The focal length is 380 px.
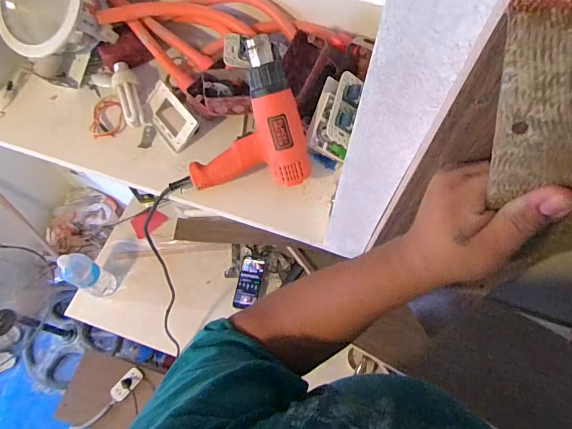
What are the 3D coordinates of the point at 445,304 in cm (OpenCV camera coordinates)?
(21.7, 12.3, 52.3)

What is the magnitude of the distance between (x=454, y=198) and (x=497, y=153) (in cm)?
3.9

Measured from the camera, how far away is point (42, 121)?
0.699 metres

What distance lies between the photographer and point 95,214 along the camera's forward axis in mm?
1928

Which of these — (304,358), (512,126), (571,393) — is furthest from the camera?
(571,393)

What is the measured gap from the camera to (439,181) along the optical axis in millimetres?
266

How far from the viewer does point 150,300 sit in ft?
4.071

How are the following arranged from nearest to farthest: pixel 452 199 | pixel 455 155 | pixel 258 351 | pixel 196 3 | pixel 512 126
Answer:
1. pixel 512 126
2. pixel 452 199
3. pixel 455 155
4. pixel 258 351
5. pixel 196 3

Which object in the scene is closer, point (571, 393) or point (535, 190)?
point (535, 190)

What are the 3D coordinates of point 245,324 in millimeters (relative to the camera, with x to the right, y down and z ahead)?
(-42, 114, 398)

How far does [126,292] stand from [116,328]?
0.373 feet

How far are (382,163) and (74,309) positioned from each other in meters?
1.104

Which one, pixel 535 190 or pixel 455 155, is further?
pixel 455 155

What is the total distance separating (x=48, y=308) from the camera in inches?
77.48

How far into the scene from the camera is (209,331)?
0.396 meters

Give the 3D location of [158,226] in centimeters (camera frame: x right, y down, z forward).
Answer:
(-40.5, 3.9, 122.5)

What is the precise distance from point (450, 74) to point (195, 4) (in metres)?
0.556

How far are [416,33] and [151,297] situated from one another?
1.185 metres

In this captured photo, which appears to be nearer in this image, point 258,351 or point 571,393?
point 258,351

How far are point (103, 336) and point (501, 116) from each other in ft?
7.154

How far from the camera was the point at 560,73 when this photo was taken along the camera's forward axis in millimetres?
187

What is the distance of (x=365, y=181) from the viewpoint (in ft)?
1.345

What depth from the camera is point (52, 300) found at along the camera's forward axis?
78.04 inches
